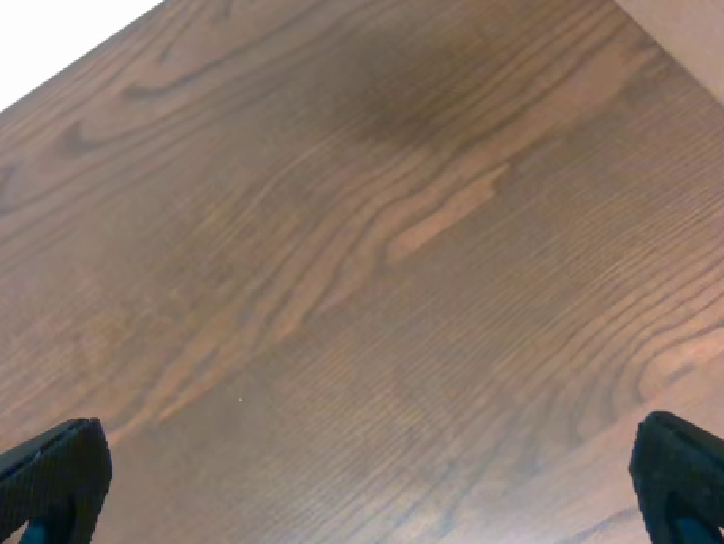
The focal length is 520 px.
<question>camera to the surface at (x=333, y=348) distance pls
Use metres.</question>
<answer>0.394</answer>
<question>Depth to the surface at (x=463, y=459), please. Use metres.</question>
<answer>0.362</answer>
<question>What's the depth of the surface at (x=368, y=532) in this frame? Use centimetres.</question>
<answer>36.2</answer>
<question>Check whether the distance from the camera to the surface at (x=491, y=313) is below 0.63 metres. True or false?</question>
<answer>true</answer>
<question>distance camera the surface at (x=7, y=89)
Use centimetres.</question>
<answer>48.3</answer>
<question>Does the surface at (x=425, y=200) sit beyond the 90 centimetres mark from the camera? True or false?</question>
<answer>false</answer>
